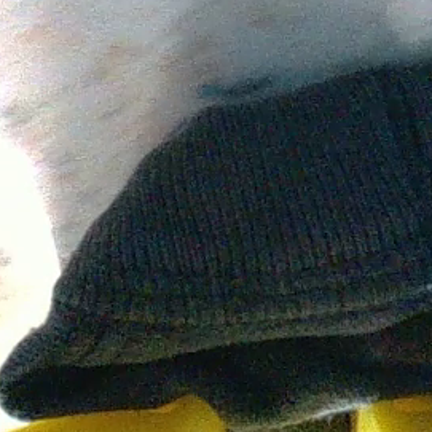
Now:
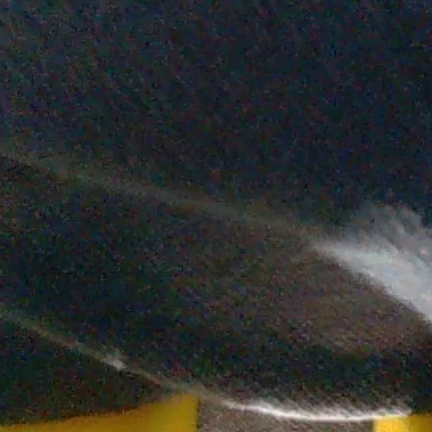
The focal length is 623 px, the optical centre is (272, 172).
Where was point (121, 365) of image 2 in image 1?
moved
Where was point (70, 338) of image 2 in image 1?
moved
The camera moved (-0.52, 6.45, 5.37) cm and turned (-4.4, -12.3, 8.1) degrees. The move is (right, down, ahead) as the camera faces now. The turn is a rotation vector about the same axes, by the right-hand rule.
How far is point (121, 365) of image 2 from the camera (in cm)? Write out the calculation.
Same point in image 1: it moved, so can't triangulate
Depth ≈ 8.0 cm
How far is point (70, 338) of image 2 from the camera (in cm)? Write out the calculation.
Same point in image 1: it moved, so can't triangulate
Depth ≈ 7.8 cm
